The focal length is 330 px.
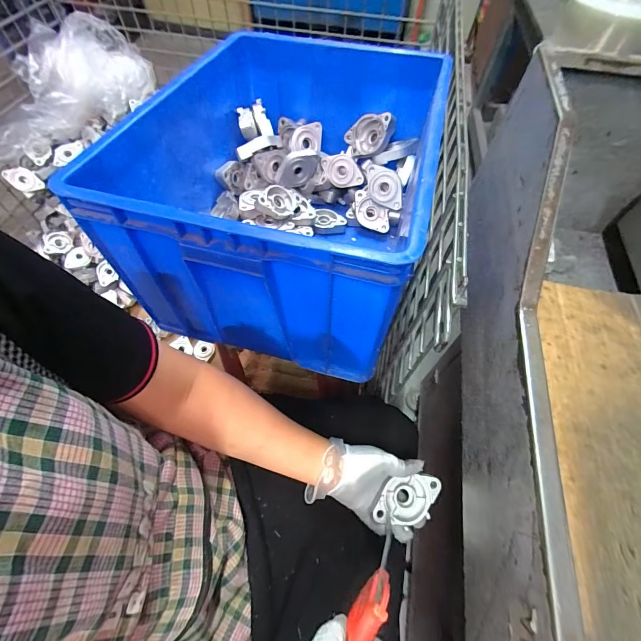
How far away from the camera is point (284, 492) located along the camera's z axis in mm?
450

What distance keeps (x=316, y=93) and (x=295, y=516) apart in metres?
0.785

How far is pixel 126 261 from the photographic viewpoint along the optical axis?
45.5 cm

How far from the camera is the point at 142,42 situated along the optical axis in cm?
104.5

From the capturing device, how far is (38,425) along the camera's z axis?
18.9cm

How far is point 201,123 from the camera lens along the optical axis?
24.48 inches

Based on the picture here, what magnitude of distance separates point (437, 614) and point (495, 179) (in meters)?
0.884

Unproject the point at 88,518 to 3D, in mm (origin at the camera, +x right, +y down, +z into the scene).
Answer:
(-139, 118, 200)

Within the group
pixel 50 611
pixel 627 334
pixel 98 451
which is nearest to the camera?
pixel 50 611

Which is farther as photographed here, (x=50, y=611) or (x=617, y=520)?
(x=617, y=520)

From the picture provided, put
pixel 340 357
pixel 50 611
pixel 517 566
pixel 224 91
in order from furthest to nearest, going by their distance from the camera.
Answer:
pixel 224 91, pixel 340 357, pixel 517 566, pixel 50 611

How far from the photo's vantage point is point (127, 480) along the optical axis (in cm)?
23.4

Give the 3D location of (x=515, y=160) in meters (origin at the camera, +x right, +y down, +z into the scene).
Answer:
(0.237, -0.195, 0.407)

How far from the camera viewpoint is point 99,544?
208 mm

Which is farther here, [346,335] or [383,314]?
[346,335]

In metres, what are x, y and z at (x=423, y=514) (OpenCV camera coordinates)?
(0.140, 0.266, 0.458)

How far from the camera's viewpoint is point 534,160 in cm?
35.8

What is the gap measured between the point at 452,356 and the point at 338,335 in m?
0.493

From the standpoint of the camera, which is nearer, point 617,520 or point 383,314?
point 617,520

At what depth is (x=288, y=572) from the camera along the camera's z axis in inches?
16.66

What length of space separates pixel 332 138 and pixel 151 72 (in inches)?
28.40

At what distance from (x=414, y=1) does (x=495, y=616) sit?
1.304 m

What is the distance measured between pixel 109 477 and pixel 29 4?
1.411 meters
